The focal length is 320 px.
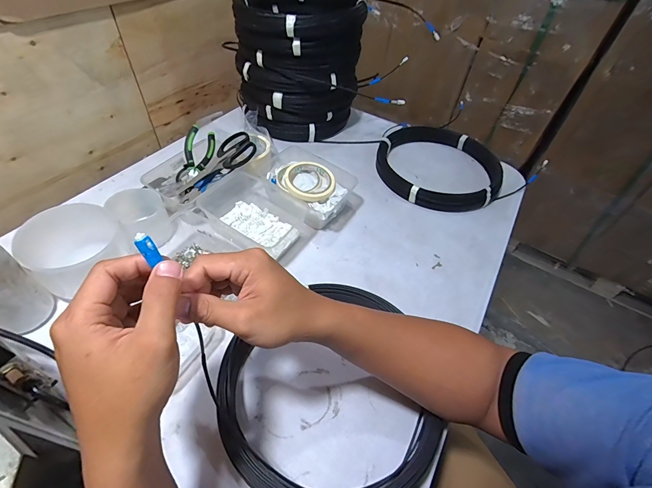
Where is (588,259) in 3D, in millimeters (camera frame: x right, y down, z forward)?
(1076, 62, 1322)

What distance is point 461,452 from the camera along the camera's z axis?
1.638 ft

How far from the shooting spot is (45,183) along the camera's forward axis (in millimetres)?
676

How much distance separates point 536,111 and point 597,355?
93.4 centimetres

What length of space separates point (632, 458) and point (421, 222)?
0.46m

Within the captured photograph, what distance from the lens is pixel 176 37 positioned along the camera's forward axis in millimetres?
784

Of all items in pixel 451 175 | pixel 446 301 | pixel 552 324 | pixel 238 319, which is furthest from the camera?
pixel 552 324

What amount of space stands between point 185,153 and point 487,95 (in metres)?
1.12

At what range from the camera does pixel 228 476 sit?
1.201ft

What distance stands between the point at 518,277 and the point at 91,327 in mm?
1589

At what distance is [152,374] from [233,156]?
0.48 metres

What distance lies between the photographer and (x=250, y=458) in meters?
0.35

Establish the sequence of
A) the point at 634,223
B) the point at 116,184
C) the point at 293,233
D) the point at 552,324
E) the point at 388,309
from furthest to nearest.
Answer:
the point at 552,324 → the point at 634,223 → the point at 116,184 → the point at 293,233 → the point at 388,309

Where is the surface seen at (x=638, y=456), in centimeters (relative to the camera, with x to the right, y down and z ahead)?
(22.0, 15.0, 22.8)

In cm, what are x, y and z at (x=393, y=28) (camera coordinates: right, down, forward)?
(25.8, -82.7, 123.5)

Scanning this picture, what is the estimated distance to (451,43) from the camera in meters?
1.17

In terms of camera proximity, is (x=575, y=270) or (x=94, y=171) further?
(x=575, y=270)

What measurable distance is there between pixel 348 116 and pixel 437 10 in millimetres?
644

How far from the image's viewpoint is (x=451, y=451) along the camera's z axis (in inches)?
19.73

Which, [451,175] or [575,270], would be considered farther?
[575,270]

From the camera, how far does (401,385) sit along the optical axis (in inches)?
13.54

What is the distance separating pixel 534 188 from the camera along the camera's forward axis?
1279 millimetres

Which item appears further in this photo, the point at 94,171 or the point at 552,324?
the point at 552,324
